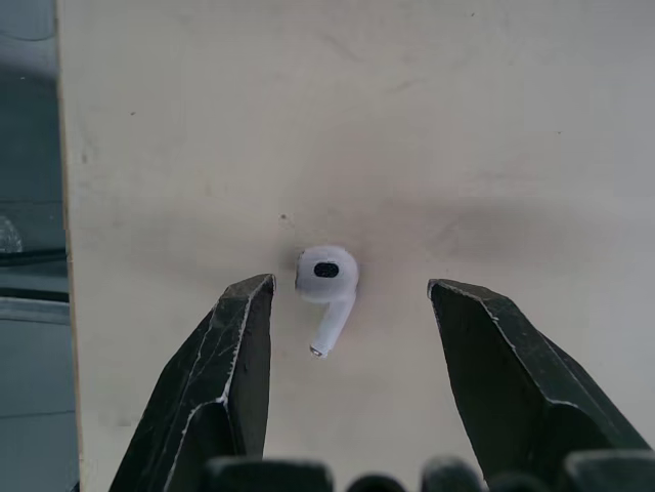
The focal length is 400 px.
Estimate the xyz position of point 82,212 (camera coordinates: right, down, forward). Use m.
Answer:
(-0.070, -0.010, 0.112)

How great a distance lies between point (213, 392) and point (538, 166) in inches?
4.36

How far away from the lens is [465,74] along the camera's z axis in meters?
0.11

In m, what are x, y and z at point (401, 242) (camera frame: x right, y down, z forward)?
(0.022, -0.002, 0.119)

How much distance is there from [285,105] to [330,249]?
42 mm

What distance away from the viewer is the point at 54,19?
0.335 ft

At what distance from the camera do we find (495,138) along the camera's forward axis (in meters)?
0.12

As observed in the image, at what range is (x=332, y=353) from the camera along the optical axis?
0.383 feet

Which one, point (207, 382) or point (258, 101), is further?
point (258, 101)

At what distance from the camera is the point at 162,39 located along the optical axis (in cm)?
10.5

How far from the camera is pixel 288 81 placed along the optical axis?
10.9cm

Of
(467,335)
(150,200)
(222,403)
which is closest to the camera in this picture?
(222,403)

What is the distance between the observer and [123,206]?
11.3 centimetres

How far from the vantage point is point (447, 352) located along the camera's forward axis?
0.10 m

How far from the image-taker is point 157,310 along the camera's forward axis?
0.12m

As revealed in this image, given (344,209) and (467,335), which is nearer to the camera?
(467,335)

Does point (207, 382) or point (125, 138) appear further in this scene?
point (125, 138)

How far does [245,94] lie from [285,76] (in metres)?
0.01

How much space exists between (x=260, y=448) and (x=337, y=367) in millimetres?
41

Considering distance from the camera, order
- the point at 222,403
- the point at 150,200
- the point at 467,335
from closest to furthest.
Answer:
the point at 222,403, the point at 467,335, the point at 150,200

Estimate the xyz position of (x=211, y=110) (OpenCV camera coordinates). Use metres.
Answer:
(-0.032, -0.038, 0.110)

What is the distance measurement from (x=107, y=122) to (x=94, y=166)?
0.042 ft

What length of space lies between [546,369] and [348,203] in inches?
2.68
